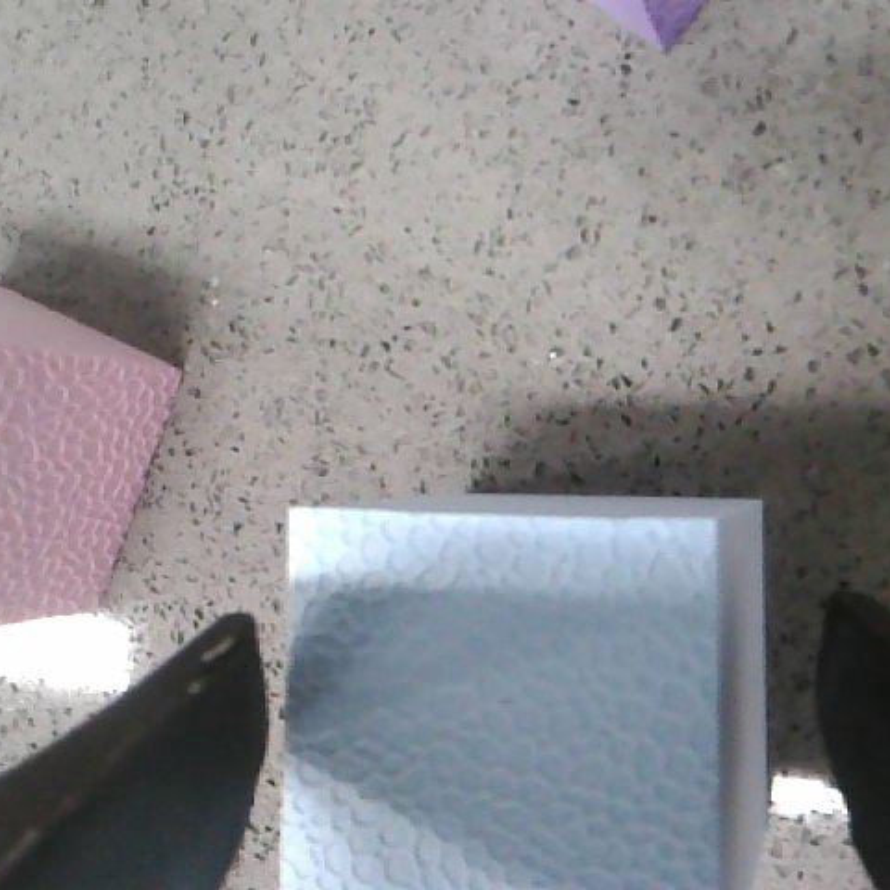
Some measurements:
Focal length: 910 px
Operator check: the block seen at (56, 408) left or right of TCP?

I'm going with left.

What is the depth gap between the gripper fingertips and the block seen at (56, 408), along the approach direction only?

Looks like 2.7 in.

